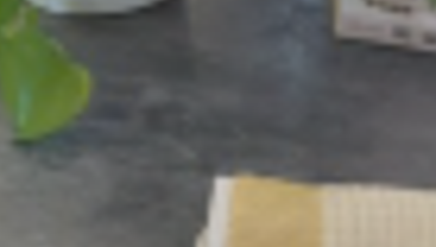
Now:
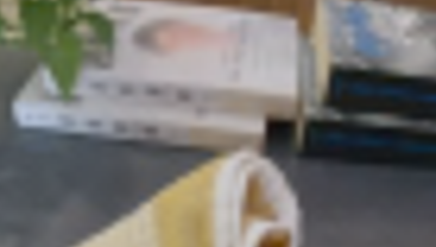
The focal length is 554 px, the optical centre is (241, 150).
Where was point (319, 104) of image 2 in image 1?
out of view
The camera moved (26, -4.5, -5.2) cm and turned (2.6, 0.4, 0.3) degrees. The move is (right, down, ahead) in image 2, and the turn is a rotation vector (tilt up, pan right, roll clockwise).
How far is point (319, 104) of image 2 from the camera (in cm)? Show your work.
Match in image 1: out of view, so can't triangulate
Estimated depth ~ 43.5 cm
